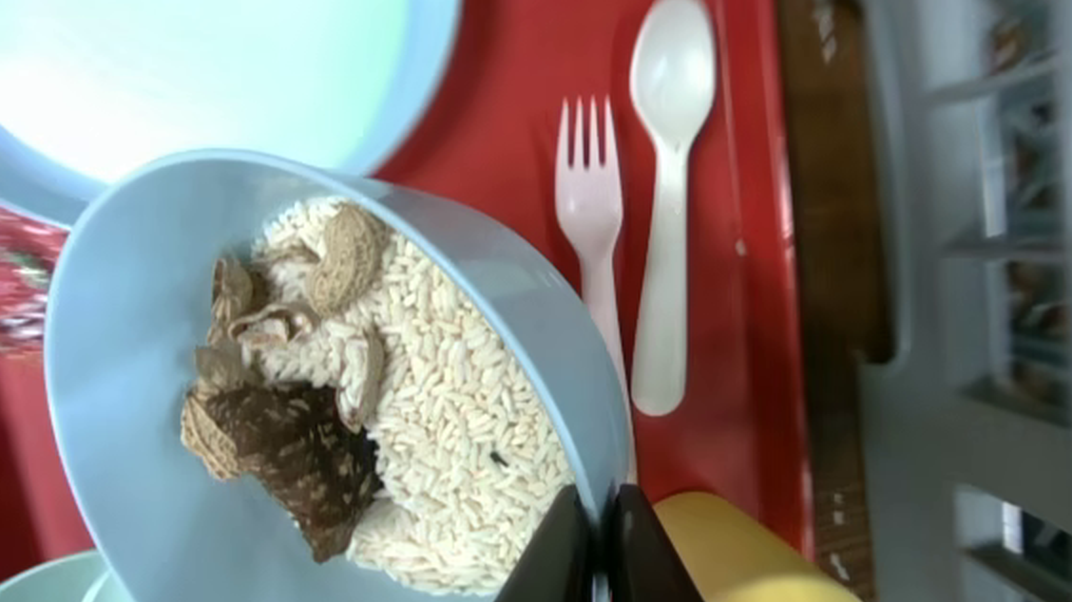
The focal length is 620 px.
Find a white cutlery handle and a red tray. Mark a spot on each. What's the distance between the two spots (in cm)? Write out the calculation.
White cutlery handle: at (658, 356), depth ≈ 23.8 cm
Red tray: at (557, 4), depth ≈ 22.5 cm
Offset across the image ≈ 13.5 cm
Depth offset = 23.8 - 22.5 = 1.3 cm
Distance = √(offset across the image² + depth offset²) = √(13.5² + 1.3²) = 13.6 cm
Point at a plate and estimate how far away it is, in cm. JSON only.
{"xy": [173, 52], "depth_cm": 20.1}
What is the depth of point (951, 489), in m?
0.229
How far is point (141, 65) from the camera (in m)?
0.200
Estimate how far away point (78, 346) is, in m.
0.122
